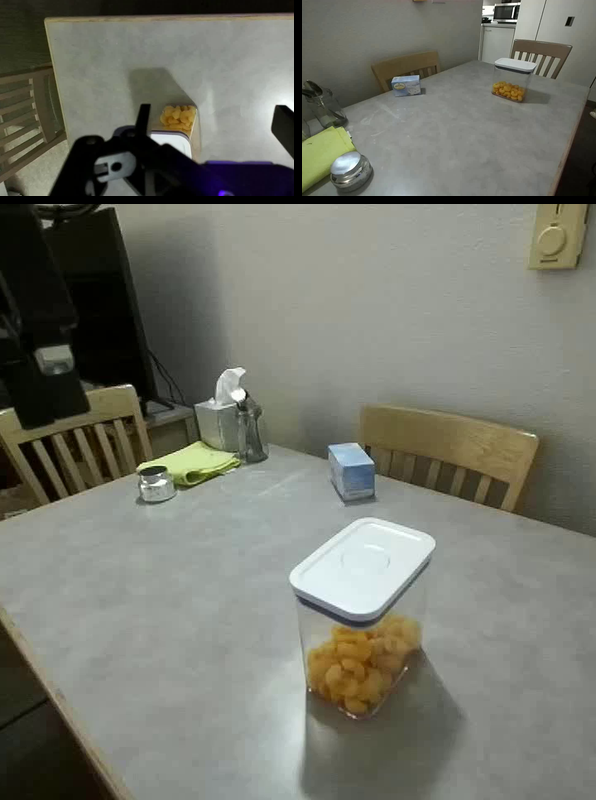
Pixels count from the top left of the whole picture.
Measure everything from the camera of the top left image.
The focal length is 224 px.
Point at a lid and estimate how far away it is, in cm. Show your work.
Position in the image: (174, 139)
Endpoints: (154, 131), (191, 148)
Size in pixels = sqrt((191 - 154)^2 + (148 - 131)^2) = 41 px
True size ≈ 7.4 cm
Depth = focal length * true size / size in pixels = 224 * 7.4 / 41 = 40.4 cm
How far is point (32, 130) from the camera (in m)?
1.010
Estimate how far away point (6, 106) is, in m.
0.888
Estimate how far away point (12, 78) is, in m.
0.851
